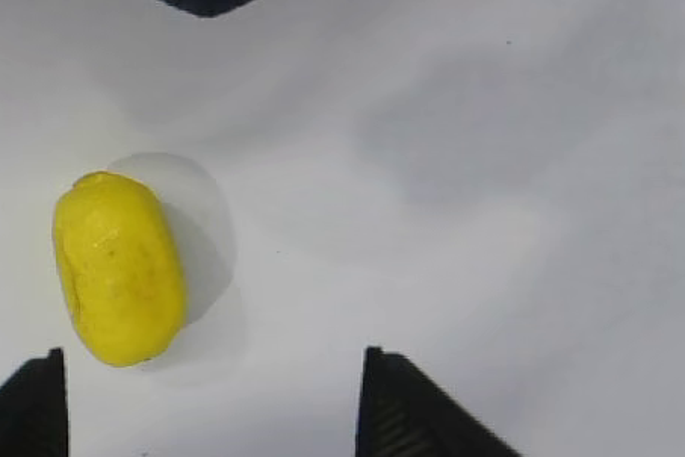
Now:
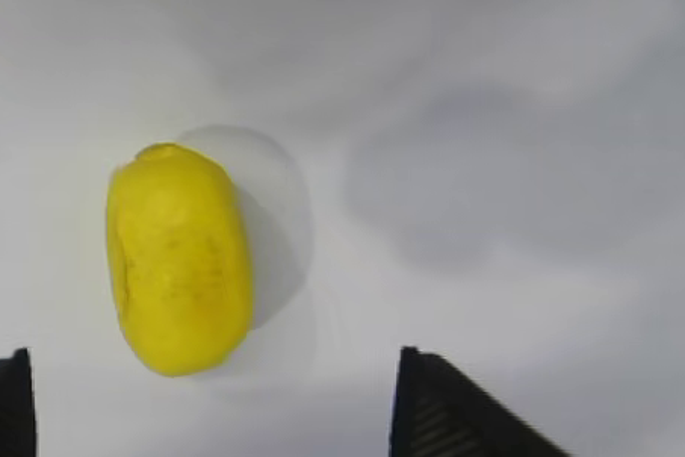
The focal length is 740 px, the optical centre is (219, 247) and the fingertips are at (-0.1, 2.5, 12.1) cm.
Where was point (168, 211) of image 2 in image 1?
[104, 225]
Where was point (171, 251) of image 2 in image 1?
[111, 259]
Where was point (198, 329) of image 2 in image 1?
[140, 322]
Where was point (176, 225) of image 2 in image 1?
[112, 236]
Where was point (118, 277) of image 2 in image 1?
[68, 286]
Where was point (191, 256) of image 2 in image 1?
[127, 261]
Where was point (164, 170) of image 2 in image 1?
[98, 193]
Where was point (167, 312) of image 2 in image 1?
[112, 310]
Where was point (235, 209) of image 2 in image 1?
[162, 219]
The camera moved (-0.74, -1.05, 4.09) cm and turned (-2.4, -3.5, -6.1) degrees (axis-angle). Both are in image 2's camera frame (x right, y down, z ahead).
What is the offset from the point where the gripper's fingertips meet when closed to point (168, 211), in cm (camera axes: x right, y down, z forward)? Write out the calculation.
Match in image 1: (104, 225)
Lens distortion: small
Without the rotation = (104, 225) rotated by (2.4, 3.5, 6.1) degrees = (154, 185)
Parallax in y = 185 − 211 = -26 px
Pixels from centre = 185 − 247 = -62 px
Depth = (focal length × move down − pixels from centre × move ahead) ÷ parallax = (740 × (-1.05) − (-62) × 4.09) ÷ (-26) = (-777 − (-253.58)) ÷ (-26) = -523.42 ÷ (-26) = 20.1 cm
Right of the camera = (x − centre x) × depth ÷ focal length = (168 − 219) × 20.1 ÷ 740 = -1.4 cm
Down from the camera = (y − centre y) × depth ÷ focal length = (211 − 247) × 20.1 ÷ 740 = -1.0 cm
Offset = (right, down, depth) − fingertips = (-1.4, -1.0, 20.1) − (-0.1, 2.5, 12.1) = (-1.3, -3.5, 8.0) cm
If I closed now, would that point be between the fingertips? no
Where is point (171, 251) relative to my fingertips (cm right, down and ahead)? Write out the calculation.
Match in image 1: (111, 259)
Lens distortion: small
Without the rotation = (111, 259) rotated by (2.4, 3.5, 6.1) degrees = (158, 219)
Parallax in y = 219 − 251 = -32 px
Pixels from centre = 219 − 247 = -28 px
Depth = (focal length × move down − pixels from centre × move ahead) ÷ parallax = (740 × (-1.05) − (-28) × 4.09) ÷ (-32) = (-777 − (-114.52)) ÷ (-32) = -662.48 ÷ (-32) = 20.7 cm
Right of the camera = (x − centre x) × depth ÷ focal length = (171 − 219) × 20.7 ÷ 740 = -1.3 cm
Down from the camera = (y − centre y) × depth ÷ focal length = (251 − 247) × 20.7 ÷ 740 = 0.1 cm
Offset = (right, down, depth) − fingertips = (-1.3, 0.1, 20.7) − (-0.1, 2.5, 12.1) = (-1.2, -2.4, 8.6) cm
If I closed now, would that point be between the fingertips? no
